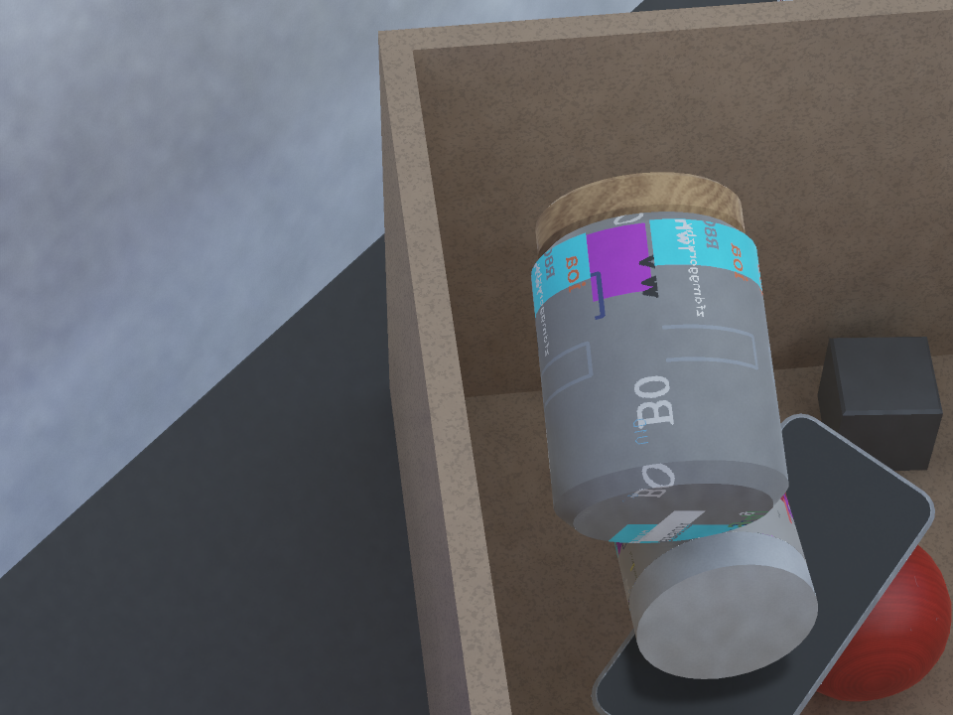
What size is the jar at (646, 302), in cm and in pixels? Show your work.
Physical span ≈ 12.9 cm
Edges: (631, 175), (676, 540)
Span in the image = √((676 − 631)² + (540 − 175)²) = 368 px
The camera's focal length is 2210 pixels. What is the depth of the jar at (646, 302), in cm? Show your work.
Depth = focal length × physical span ÷ span in the image = 2210 × 12.9 ÷ 368 = 77.5 cm
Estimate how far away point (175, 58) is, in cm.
101.2
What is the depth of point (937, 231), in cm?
96.8
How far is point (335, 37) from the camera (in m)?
1.116
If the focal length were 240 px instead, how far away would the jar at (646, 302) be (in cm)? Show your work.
Depth = focal length × physical span ÷ span in the image = 240 × 12.9 ÷ 368 = 8.4 cm
